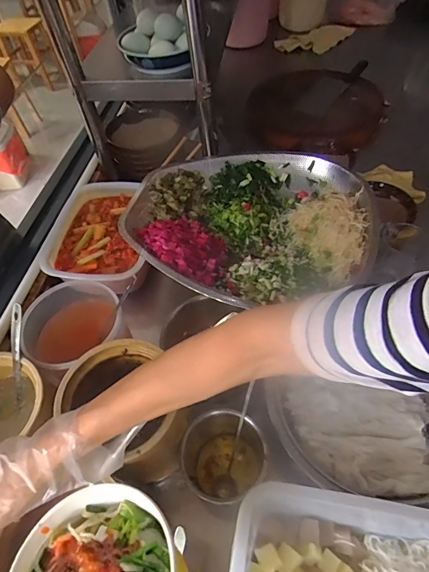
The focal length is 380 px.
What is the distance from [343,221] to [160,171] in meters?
0.372

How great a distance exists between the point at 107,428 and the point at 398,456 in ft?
1.327

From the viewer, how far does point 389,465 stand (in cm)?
53.2

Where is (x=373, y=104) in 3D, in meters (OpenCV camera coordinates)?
(0.526, -0.600, 1.270)

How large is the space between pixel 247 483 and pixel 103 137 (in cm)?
80.6

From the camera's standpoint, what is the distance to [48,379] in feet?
2.032

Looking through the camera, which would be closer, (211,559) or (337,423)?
(337,423)

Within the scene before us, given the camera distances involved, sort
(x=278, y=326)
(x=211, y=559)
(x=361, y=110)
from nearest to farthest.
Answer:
(x=278, y=326) → (x=211, y=559) → (x=361, y=110)

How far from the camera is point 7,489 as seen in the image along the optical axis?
1.144 feet

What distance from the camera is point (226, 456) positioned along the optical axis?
597 millimetres

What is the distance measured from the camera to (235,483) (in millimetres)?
570

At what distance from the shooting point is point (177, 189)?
769 millimetres

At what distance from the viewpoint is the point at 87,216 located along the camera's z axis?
0.862 metres

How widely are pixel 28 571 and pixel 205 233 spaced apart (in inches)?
21.41

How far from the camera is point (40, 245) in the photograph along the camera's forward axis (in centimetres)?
83.6

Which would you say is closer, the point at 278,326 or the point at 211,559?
the point at 278,326

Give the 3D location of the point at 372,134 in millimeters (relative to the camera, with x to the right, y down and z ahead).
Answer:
(478, -459, 1163)

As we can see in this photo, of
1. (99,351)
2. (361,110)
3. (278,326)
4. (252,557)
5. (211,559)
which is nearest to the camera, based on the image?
(278,326)

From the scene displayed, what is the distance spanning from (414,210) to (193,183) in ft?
1.610

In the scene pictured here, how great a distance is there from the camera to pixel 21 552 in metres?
0.302

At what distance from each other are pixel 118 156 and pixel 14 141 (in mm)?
1925

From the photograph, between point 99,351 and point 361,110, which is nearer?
point 99,351

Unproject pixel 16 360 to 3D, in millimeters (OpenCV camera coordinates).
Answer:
(-276, 104, 535)
